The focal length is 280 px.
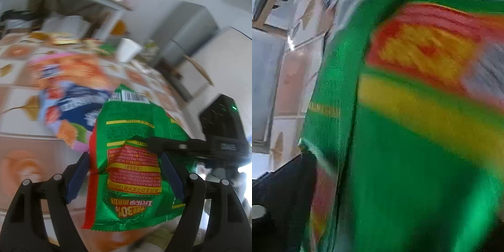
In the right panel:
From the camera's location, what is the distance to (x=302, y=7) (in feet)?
1.28

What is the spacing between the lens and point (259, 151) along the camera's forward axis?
5.742 feet

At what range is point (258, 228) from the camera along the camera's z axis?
0.256 feet

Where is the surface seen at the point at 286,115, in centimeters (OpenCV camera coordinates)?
(-11.5, -1.2, 34.4)

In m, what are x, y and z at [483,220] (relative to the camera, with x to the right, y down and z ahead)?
(0.030, 0.027, 0.073)

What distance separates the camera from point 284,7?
132.9 cm

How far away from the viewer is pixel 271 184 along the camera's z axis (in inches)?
3.88

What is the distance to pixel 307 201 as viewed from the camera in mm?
97

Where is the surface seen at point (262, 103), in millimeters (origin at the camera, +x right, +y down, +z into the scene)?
(-816, -147, 1866)

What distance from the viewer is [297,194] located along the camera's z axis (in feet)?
0.31

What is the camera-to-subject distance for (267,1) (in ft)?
3.42

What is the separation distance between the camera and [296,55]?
36.2 cm
